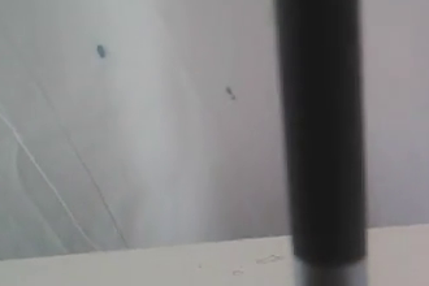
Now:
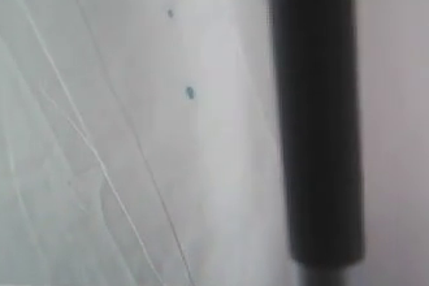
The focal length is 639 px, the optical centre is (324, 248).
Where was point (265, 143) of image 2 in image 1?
[185, 97]
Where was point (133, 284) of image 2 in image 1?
[61, 247]
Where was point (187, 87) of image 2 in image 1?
[98, 45]
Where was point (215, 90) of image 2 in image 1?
[128, 48]
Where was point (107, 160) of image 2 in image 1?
[20, 127]
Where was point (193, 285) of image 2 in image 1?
[124, 241]
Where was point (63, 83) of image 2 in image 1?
out of view
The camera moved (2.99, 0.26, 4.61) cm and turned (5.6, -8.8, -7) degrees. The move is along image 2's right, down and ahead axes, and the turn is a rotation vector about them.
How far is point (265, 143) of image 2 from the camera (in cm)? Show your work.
Match in image 1: (185, 97)
Lens distortion: small
With the camera's turn undone = (185, 97) rotated by (-5.6, 8.8, 7) degrees = (302, 155)
Parallax in x = 302 - 265 = 37 px
Pixels from centre = 302 - 324 = -22 px
Depth = (focal length * move right - pixels from centre * move ahead) / parallax = (639 * 2.99 - (-22) * 4.61) / 37 = (1910.61 - (-101.42)) / 37 = 2012.03 / 37 = 54.4 cm
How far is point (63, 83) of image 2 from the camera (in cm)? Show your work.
Match in image 1: out of view, so can't triangulate
Depth by eye: about 60.2 cm
